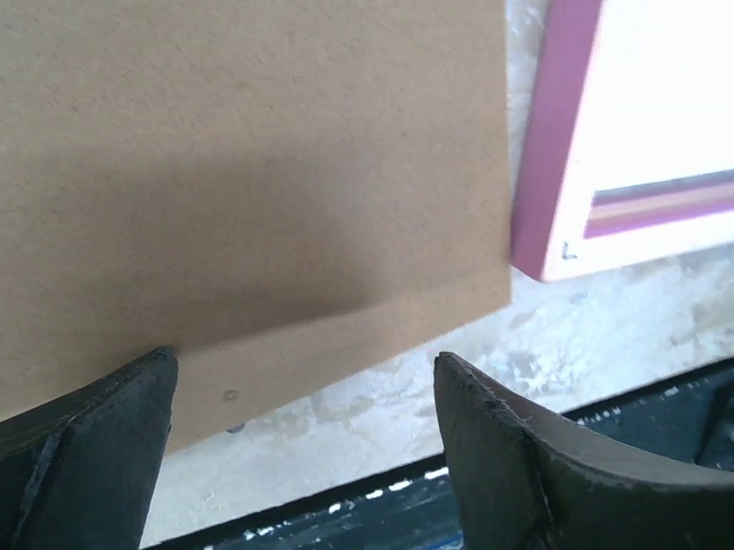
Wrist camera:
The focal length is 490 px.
Query: If the gripper were to line up with the plain brown backing board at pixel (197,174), would it shift left or right?
Result: Left
Query: How much more forward travel do the fingers need to be level with the plain brown backing board?
Result: Roughly 28 millimetres
